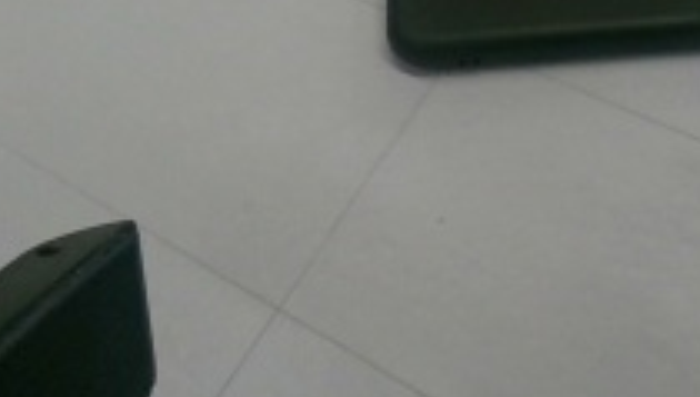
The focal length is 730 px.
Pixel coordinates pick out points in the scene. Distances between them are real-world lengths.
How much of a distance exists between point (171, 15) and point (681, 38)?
154mm

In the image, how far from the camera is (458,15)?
0.665 ft

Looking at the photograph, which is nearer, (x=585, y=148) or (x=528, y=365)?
(x=528, y=365)

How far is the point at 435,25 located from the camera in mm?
203

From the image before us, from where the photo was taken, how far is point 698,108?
0.609 ft

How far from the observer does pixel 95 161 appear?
218 mm

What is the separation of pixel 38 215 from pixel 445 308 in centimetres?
11.8

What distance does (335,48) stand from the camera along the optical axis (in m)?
0.219

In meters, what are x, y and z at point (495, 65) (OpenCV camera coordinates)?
(0.042, -0.038, 0.204)

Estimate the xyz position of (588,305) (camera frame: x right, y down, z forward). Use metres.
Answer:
(0.058, 0.026, 0.170)

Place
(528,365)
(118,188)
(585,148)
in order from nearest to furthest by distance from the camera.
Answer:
(528,365) < (585,148) < (118,188)

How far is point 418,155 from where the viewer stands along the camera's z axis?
0.198m

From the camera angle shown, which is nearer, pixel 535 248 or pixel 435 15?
pixel 535 248

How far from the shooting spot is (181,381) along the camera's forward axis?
184mm

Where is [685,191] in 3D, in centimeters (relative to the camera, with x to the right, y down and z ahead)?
(8.6, -0.2, 17.6)

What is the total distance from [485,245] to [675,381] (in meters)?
0.056

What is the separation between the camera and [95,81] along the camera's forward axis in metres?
0.232

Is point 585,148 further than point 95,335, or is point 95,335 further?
point 585,148

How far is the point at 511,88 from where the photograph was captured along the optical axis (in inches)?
7.88

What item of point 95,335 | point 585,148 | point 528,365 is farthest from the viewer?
point 585,148

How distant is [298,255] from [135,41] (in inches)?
3.67

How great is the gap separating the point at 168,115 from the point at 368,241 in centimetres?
7.4

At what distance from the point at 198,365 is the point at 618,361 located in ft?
0.336
